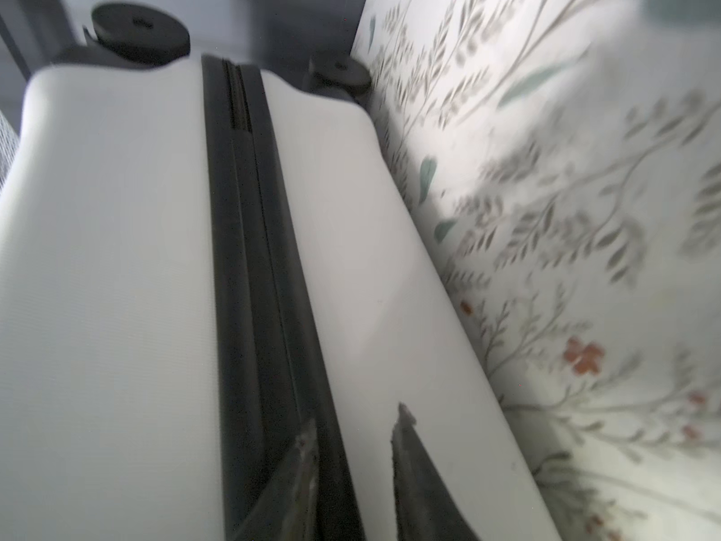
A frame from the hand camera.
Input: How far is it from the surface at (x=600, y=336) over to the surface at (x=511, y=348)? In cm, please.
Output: About 4.1 cm.
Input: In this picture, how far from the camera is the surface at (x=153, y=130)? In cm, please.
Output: Estimated at 12.3 cm.
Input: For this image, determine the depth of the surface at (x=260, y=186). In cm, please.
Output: Around 12.5 cm.
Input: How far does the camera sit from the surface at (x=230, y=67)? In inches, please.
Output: I'd say 6.1 in.
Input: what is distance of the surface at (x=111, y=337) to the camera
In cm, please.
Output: The camera is 8.6 cm from the surface at (x=111, y=337).
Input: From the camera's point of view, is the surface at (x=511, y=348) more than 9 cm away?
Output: Yes
